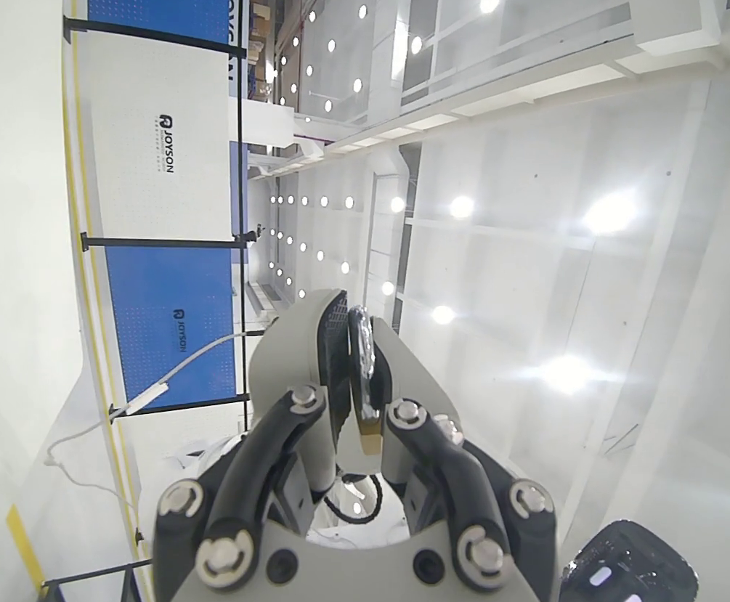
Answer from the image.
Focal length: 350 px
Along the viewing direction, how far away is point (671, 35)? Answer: Around 1.74 meters.
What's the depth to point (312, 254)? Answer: Around 7.76 meters.
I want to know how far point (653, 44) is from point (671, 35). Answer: Around 0.12 meters.
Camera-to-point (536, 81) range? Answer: Around 2.86 meters.
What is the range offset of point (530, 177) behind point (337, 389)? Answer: Around 3.49 meters.
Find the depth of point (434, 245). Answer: Around 4.89 meters.
